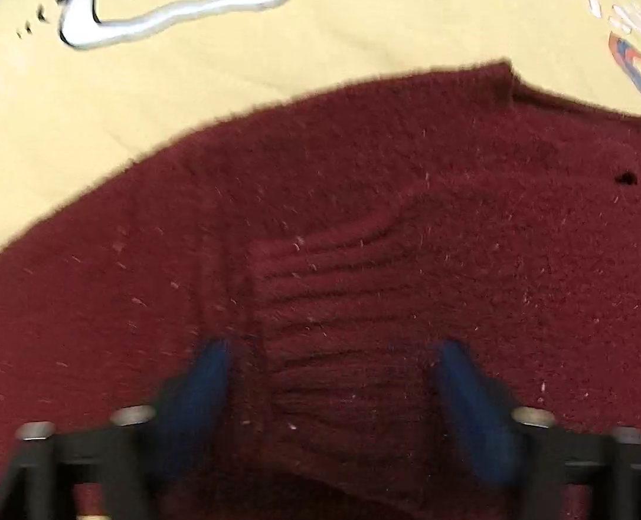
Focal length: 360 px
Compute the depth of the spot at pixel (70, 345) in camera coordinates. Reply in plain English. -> Measured from the camera, the spot at pixel (70, 345) is 4.7 in away.
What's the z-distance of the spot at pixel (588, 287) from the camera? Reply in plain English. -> In this image, the depth of the spot at pixel (588, 287) is roughly 4.6 in.
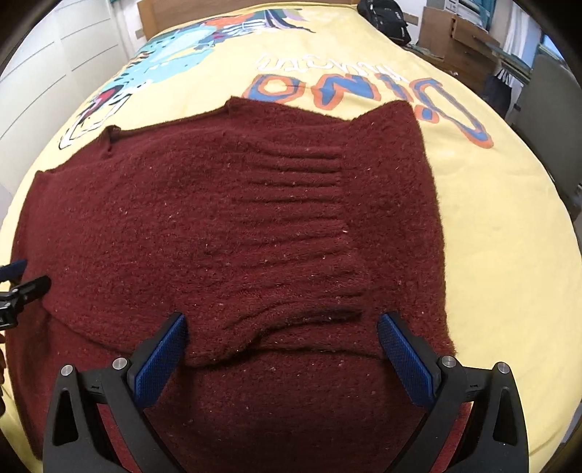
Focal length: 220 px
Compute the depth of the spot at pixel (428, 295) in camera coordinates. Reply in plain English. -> Measured from the camera, the spot at pixel (428, 295) is 3.9 in away.
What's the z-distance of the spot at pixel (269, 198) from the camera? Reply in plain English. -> In this image, the depth of the spot at pixel (269, 198) is roughly 5.0 in.
